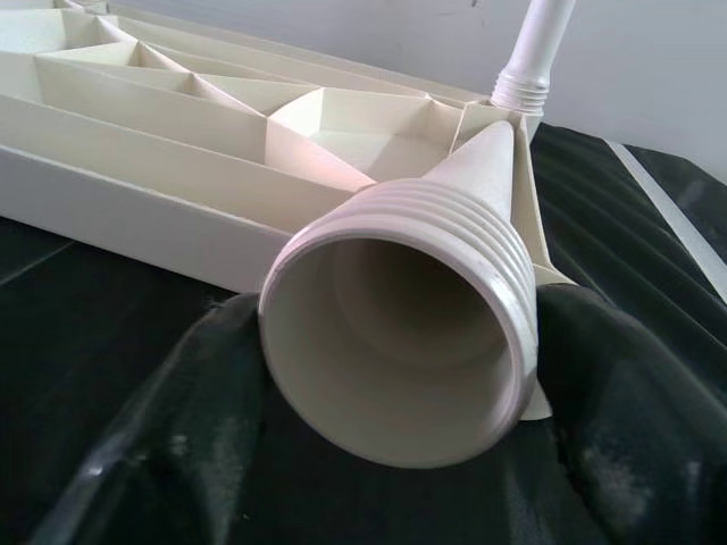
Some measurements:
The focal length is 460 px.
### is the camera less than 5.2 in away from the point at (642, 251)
no

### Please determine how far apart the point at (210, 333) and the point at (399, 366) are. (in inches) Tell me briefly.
~1.8 in

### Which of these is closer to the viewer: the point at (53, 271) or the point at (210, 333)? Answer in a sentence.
The point at (210, 333) is the nearer one.

